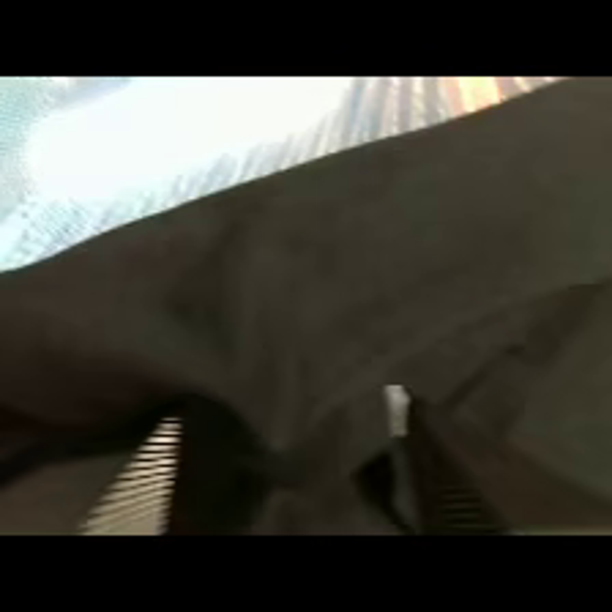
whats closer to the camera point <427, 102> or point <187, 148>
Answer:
point <187, 148>
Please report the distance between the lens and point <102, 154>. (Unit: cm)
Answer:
21.7 centimeters
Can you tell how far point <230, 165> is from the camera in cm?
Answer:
23.7 centimeters
